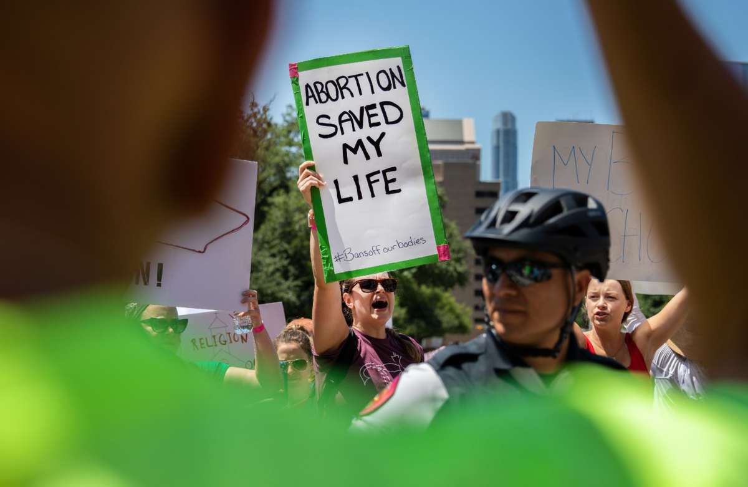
> What's the biggest dimension of the black sunglasses at [519, 270], in m? Format: JSON
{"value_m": 0.14}
> Depth-wise, the woman holding sign at [355, 336] or the black bicycle helmet at [546, 234]: which comes first? Format: JSON
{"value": "black bicycle helmet"}
> Is the black bicycle helmet at [546, 234]'s width under 0.11 m? Format: JSON
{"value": false}
